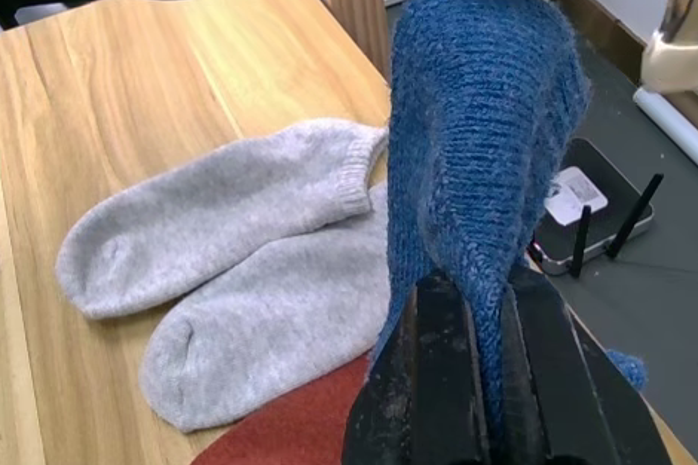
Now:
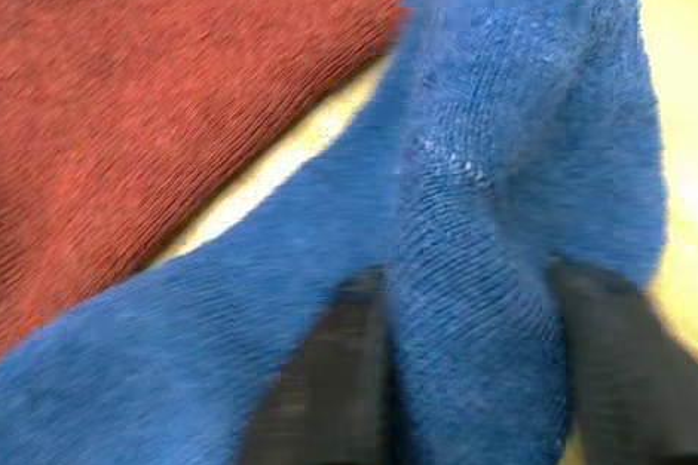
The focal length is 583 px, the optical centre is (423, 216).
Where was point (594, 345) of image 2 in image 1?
on the gripper
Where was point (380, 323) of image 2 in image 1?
on the gripper
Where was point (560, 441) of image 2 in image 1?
on the gripper
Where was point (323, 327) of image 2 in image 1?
on the gripper
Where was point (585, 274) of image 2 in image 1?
on the gripper
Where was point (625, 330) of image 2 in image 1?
on the gripper
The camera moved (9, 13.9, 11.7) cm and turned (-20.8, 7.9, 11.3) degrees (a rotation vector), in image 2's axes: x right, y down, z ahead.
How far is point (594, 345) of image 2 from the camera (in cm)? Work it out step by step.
Same point in image 1: it moves with the camera, so can't triangulate
Depth by eye: about 7.4 cm
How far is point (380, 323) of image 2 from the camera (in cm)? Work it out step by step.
Same point in image 1: it moves with the camera, so can't triangulate
Depth by eye: about 8.0 cm
